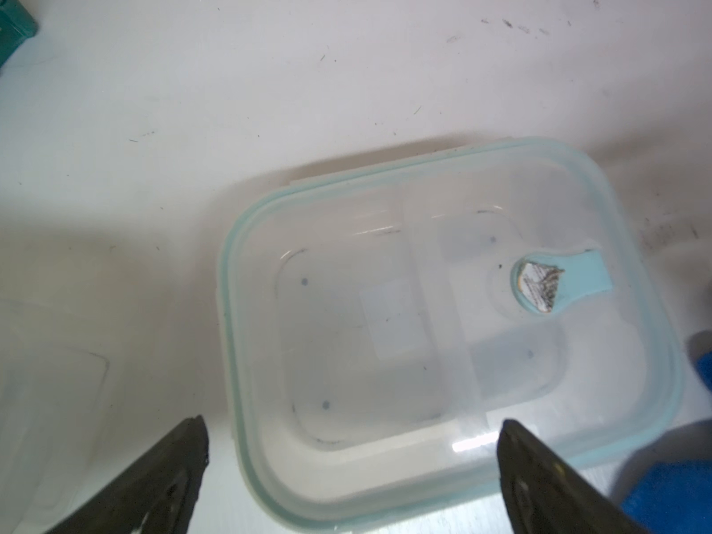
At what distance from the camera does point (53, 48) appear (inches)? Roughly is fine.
9 inches
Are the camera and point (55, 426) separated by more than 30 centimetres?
no
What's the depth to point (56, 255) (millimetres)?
199 millimetres
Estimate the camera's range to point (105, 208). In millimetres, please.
207 millimetres
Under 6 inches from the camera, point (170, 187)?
no
